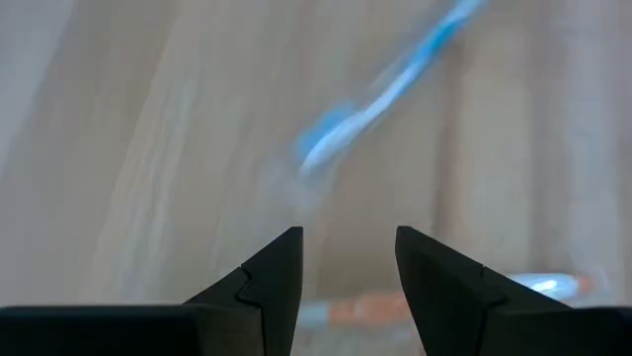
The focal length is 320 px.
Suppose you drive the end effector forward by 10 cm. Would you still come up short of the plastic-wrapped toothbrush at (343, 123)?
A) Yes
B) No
B
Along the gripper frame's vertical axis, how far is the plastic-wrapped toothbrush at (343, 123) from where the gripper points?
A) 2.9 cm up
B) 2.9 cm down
A
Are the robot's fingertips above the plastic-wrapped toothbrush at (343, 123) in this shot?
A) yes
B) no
B
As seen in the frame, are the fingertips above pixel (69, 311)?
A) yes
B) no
A
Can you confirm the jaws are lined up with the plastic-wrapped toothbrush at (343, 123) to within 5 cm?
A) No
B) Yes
B
